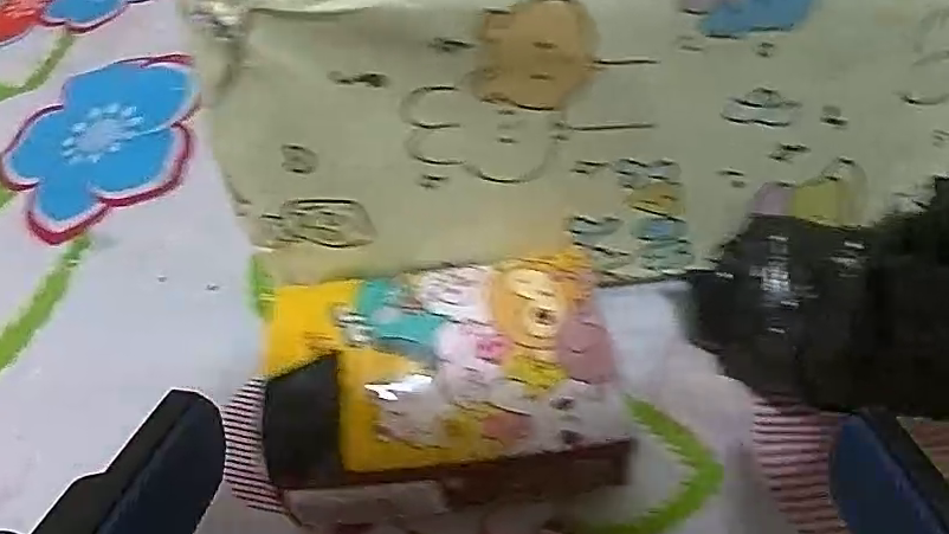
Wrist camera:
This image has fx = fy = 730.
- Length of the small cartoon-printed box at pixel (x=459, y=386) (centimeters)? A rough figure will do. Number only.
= 7
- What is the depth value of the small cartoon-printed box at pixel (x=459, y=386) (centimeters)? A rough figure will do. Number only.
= 14
